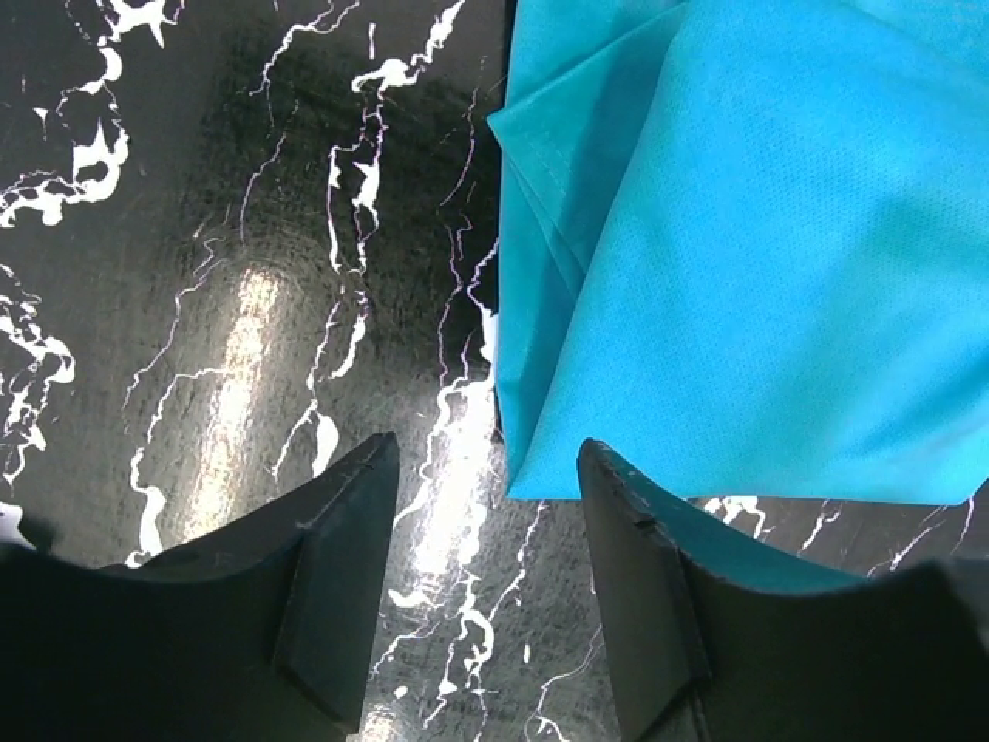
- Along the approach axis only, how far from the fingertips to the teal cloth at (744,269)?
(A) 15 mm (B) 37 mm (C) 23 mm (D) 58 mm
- D
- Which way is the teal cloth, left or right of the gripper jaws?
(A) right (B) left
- A
